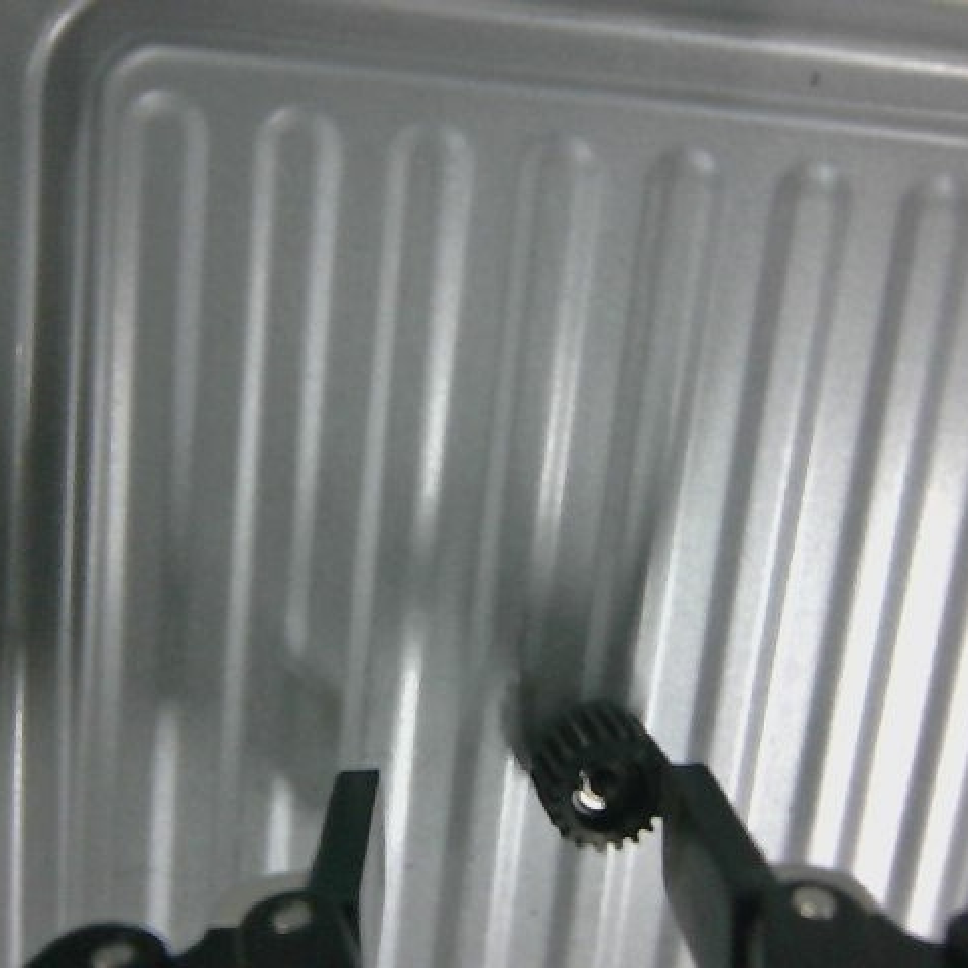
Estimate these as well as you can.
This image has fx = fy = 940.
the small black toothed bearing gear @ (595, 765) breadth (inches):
0.8
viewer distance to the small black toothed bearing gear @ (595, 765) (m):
0.152
